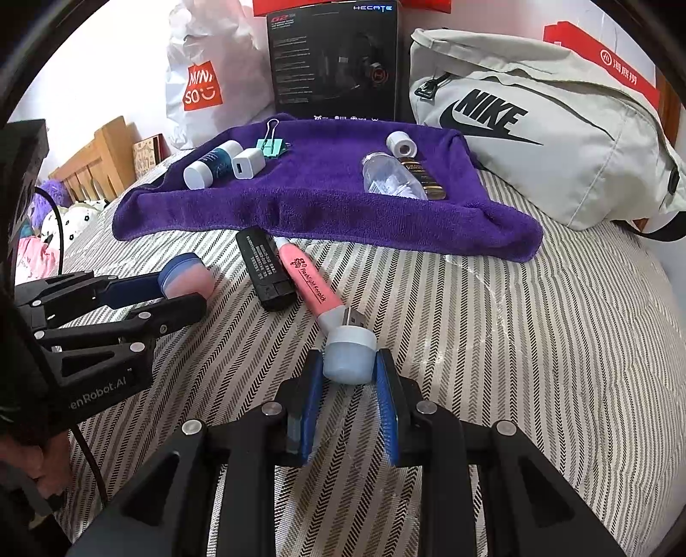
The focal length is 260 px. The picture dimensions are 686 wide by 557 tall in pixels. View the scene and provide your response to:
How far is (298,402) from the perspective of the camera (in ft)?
0.254

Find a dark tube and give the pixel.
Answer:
(424, 178)

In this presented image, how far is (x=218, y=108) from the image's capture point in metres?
0.320

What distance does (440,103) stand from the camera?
0.890 feet

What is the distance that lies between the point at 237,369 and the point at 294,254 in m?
0.078

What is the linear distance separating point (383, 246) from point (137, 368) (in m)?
0.162

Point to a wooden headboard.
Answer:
(93, 163)

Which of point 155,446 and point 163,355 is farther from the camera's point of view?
point 163,355

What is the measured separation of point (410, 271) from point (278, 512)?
0.504 feet

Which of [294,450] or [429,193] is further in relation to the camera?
[429,193]

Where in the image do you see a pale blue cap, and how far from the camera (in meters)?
[347,353], 0.107 meters

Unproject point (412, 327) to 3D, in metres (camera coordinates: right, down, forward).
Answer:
(0.035, 0.020, 0.140)

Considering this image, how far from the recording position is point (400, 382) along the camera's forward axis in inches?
3.63

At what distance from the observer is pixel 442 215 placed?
0.151 meters

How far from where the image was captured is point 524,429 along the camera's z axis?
9.7cm

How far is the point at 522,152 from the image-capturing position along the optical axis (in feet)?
0.674

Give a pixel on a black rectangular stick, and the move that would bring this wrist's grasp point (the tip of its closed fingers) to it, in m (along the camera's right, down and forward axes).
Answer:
(264,267), offset (-0.053, -0.051, 0.028)

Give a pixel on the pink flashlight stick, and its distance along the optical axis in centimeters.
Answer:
(308, 279), 15.0 centimeters

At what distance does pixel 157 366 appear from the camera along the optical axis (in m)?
0.122

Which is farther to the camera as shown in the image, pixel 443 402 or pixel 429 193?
pixel 429 193

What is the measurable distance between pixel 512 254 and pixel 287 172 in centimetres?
22.9

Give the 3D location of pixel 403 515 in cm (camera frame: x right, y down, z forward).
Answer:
(2.3, 9.2, 7.8)
